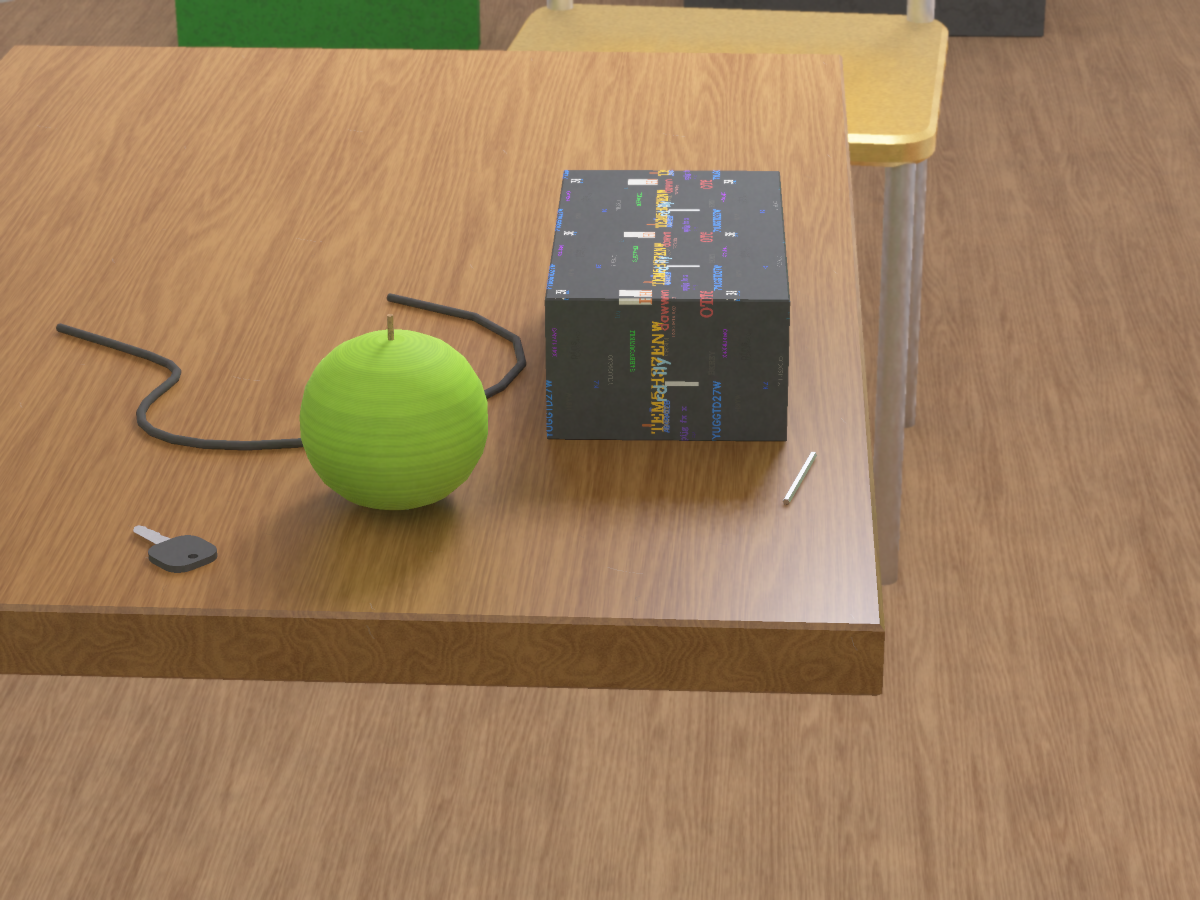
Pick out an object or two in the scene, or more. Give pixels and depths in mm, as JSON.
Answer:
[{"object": "key", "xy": [176, 550], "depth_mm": 1029}]

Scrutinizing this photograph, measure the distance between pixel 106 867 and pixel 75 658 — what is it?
1240 mm

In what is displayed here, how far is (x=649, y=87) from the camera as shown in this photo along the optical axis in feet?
5.192

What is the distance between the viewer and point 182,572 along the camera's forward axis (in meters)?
1.019

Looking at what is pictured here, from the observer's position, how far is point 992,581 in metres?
2.646

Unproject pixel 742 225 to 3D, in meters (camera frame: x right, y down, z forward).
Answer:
(0.062, -0.098, 1.178)

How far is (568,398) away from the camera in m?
1.118

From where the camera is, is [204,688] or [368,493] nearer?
[368,493]

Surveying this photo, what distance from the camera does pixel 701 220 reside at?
1.184m

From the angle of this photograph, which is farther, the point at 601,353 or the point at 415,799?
the point at 415,799

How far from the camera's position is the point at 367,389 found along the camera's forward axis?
1.028 m

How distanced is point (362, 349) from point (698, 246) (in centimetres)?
18.1

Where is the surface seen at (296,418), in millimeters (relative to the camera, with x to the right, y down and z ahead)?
(-130, -13, 1149)

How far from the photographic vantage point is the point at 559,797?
228.9cm

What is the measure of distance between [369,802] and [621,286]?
48.99 inches

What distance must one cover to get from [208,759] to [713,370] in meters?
1.333

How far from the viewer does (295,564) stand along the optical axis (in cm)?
102.4
